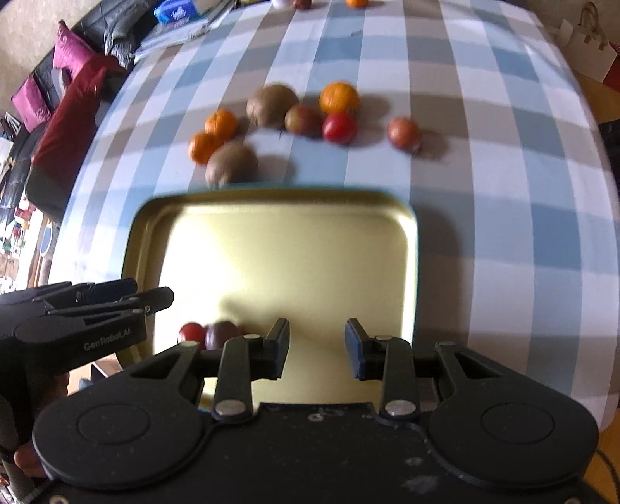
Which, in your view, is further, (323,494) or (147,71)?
(147,71)

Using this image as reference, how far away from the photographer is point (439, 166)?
0.859 ft

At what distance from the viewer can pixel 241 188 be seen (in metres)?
0.265

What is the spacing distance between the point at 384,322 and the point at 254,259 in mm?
138

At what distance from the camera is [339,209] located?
0.887ft

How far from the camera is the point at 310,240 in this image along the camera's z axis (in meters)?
0.272

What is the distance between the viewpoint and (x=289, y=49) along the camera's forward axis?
360 mm

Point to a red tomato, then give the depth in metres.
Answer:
[192, 332], 0.253 metres

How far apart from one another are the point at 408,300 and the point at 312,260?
9.3 cm

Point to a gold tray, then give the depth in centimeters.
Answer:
[271, 248], 28.1 centimeters

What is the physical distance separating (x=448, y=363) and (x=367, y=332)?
0.170m

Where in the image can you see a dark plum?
(222, 332)

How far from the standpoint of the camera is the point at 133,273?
0.299m

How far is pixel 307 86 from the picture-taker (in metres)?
0.328

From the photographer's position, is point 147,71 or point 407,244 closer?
point 407,244

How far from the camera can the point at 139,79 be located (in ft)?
1.529

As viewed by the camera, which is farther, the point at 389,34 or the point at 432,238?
the point at 389,34

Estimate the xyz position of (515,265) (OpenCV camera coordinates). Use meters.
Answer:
(0.183, 0.010, 0.222)

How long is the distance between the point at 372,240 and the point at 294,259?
7.5cm

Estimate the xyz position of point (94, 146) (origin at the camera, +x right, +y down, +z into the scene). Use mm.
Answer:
(-469, -227, 444)
